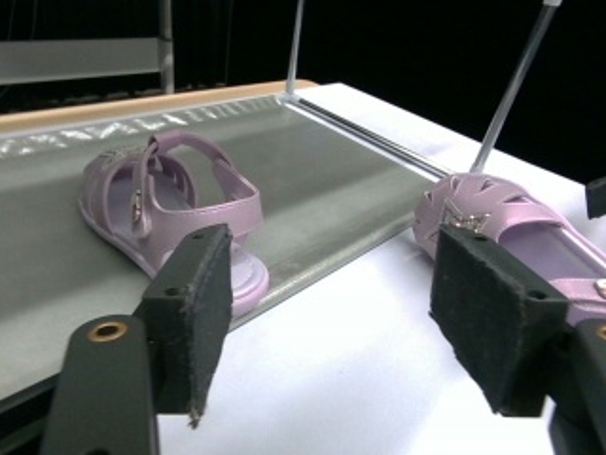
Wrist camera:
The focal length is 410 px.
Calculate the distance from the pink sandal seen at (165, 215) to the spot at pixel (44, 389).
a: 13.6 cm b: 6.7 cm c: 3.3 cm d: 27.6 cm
a
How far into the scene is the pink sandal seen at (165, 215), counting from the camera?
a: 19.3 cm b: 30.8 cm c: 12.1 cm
a
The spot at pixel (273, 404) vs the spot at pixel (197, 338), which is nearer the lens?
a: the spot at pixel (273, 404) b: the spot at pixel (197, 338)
b
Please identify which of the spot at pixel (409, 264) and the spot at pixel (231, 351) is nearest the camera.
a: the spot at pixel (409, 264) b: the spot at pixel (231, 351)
b
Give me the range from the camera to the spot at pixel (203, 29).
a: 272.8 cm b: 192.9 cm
b
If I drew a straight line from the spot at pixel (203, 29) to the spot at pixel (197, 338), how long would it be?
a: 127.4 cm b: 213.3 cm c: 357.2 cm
b
